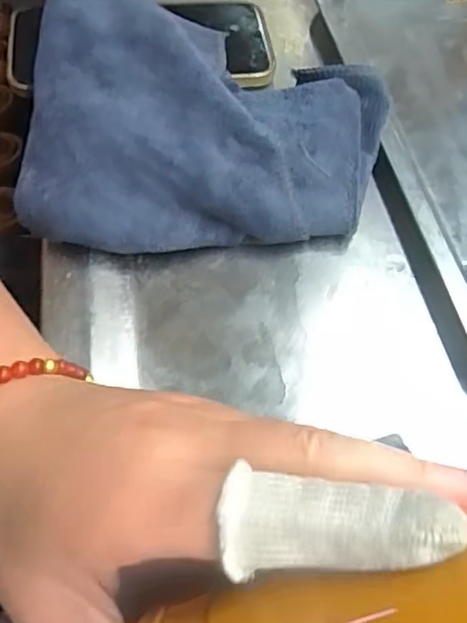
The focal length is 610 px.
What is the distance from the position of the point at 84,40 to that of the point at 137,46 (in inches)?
1.25

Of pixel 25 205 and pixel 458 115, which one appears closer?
pixel 25 205

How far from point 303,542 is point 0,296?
17.4 cm

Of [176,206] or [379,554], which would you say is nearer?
[379,554]

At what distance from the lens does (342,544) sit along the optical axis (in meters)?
0.146

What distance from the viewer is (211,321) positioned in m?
0.315

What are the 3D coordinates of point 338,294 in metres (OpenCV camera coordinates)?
(0.057, -0.010, 0.319)

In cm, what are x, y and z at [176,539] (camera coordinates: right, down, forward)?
(-1.3, 5.8, 16.3)

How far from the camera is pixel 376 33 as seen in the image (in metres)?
0.408

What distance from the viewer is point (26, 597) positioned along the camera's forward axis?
0.618 ft

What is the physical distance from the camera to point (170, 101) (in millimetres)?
314

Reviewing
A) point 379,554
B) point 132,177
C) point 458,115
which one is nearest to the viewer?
point 379,554

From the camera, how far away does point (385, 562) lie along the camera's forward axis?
144 mm

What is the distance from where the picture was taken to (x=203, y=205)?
31.0 cm

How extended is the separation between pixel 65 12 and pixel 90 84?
59mm

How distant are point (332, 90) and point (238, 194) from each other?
8.4 centimetres

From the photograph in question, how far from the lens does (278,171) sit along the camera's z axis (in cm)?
31.3

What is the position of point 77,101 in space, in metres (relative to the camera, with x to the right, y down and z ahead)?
(-0.079, -0.110, 0.322)

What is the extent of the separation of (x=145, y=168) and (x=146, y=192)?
0.039 ft

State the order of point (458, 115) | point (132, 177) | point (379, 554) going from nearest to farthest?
1. point (379, 554)
2. point (132, 177)
3. point (458, 115)

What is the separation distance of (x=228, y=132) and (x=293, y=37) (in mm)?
153

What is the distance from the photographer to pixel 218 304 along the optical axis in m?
0.318

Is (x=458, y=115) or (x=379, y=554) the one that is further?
(x=458, y=115)
